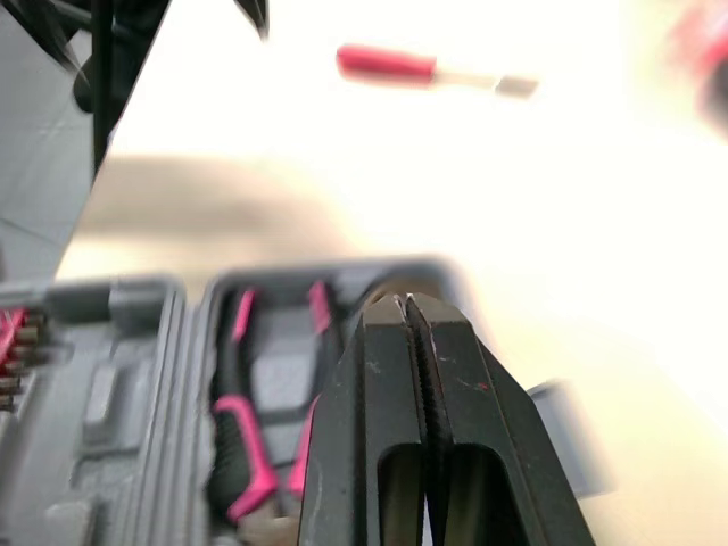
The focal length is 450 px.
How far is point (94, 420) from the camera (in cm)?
17.1
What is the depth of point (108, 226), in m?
0.25
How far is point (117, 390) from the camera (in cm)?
18.1
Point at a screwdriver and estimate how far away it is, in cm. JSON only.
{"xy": [355, 59], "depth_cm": 37.7}
